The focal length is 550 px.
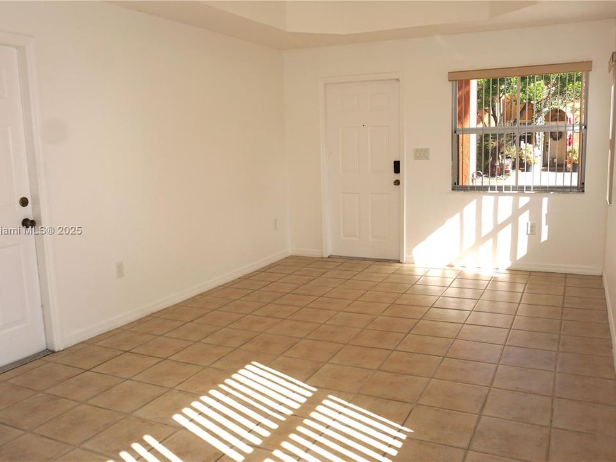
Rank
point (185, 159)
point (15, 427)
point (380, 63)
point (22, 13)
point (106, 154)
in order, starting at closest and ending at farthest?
point (15, 427) → point (22, 13) → point (106, 154) → point (185, 159) → point (380, 63)

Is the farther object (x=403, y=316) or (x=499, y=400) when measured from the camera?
(x=403, y=316)

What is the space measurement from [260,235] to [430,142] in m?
2.11

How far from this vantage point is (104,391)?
3.15m

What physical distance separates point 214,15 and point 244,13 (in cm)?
29

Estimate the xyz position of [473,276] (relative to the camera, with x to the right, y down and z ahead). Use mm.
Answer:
(1676, 463, 5446)

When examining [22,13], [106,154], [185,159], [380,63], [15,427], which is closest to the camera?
[15,427]

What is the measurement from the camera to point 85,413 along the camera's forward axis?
114 inches

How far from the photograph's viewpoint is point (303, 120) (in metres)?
6.42

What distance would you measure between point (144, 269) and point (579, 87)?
4.33 metres

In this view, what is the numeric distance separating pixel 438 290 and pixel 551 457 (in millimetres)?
2698

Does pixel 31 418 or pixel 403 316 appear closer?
pixel 31 418

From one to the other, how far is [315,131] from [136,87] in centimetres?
246

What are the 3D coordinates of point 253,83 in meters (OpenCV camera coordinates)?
(-0.58, -1.57, 5.85)

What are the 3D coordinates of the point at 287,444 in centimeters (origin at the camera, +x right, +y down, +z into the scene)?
(-9, 99, 253)

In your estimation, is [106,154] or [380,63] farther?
[380,63]

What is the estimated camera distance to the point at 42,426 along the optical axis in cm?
278

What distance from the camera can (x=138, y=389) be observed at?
3153 millimetres

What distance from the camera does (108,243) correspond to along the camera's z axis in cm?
420

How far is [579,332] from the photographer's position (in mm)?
3778

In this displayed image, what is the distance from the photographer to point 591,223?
5.20 meters

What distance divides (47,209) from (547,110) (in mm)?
4494

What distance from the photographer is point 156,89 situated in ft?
15.0
